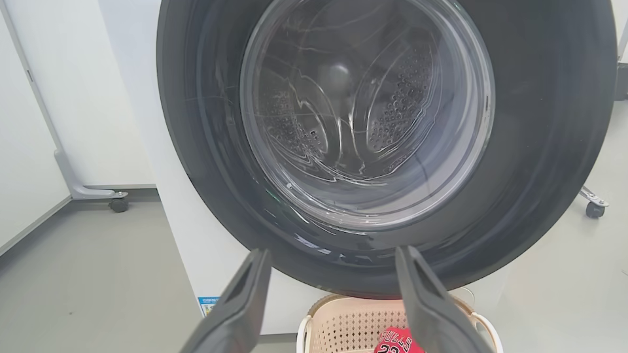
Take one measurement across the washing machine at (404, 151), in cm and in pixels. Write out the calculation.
Physical size ≈ 52.3 cm
Edge pixels: (148, 151), (598, 151)
Size in the image = 598 − 148 = 450 px
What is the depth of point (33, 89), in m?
0.848
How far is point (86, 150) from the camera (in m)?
0.953
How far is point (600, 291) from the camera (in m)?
0.737
